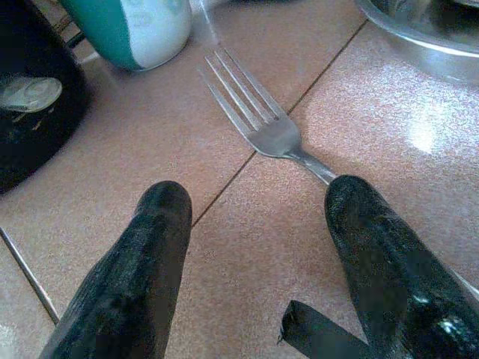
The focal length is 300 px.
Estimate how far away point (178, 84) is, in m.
0.19
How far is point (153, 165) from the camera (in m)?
0.15
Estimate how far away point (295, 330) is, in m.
0.09
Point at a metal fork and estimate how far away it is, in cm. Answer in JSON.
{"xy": [270, 131], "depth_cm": 14.3}
